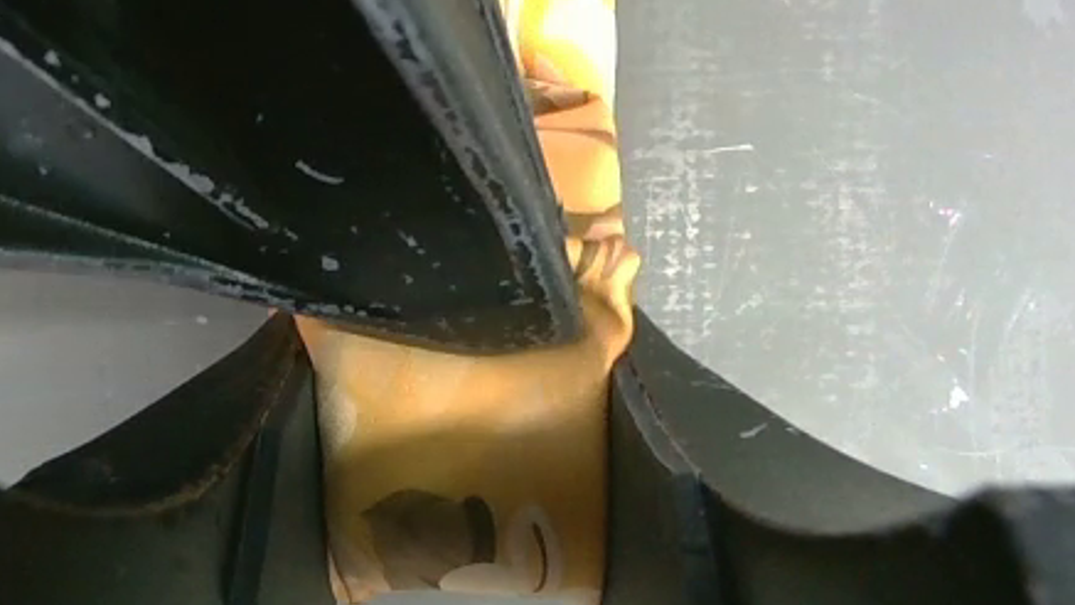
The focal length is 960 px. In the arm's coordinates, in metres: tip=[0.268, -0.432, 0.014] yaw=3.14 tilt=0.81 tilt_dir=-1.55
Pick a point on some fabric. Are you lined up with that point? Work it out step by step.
Fabric: pixel (463, 461)
Where the gripper would land if lowered vertically: (463, 292)
Offset right in the picture ~ 0.002 m
Offset up in the picture ~ -0.012 m
Picture right, in the arm's axes = (cos(yaw), sin(yaw)) = (cos(3.14), sin(3.14)) = (-1.000, 0.002)
Picture up, in the arm's axes = (-sin(yaw), cos(yaw)) = (-0.002, -1.000)
Move = offset right * picture right + offset up * picture up = 0.002 * (-1.000, 0.002) + (-0.012) * (-0.002, -1.000) = (-0.002, 0.012) m
Target = tip + move = (0.268, -0.432) + (-0.002, 0.012) = (0.266, -0.420) m
Length of the move = sqrt((-0.002)**2 + 0.012**2) = 0.012 m
Lined up (within 0.02 m)? 0.012 < 0.02, so yes
